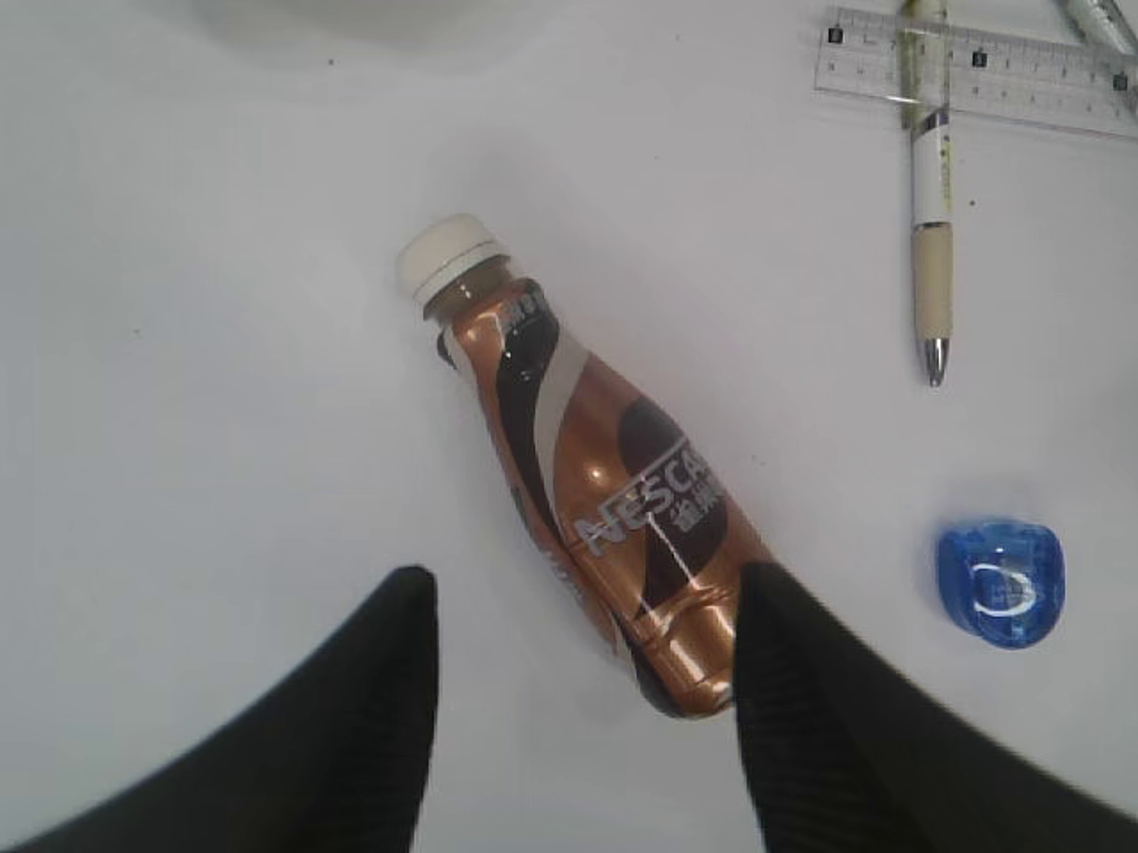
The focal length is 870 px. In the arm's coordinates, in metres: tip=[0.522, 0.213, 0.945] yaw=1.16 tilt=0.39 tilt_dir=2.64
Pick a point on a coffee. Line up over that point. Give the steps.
Coffee: pixel (594, 525)
Going straight down, the gripper lands at: (563, 515)
Gap right in the image ≈ 0.009 m
Gap up in the image ≈ -0.003 m
Image right, in the arm's axes = (cos(yaw), sin(yaw)) = (cos(1.16), sin(1.16)) = (0.399, 0.917)
Image up, in the arm's axes = (-sin(yaw), cos(yaw)) = (-0.917, 0.399)
Move = gap right × image right + gap up × image up = 0.009 × (0.399, 0.917) + (-0.003) × (-0.917, 0.399) = (0.006, 0.007) m
New position = tip + move = (0.522, 0.213) + (0.006, 0.007) = (0.528, 0.220) m
Length of the move = √(0.006² + 0.007²) = 0.009 m
Lined up already (within 0.02 m)? 0.009 < 0.02, so yes
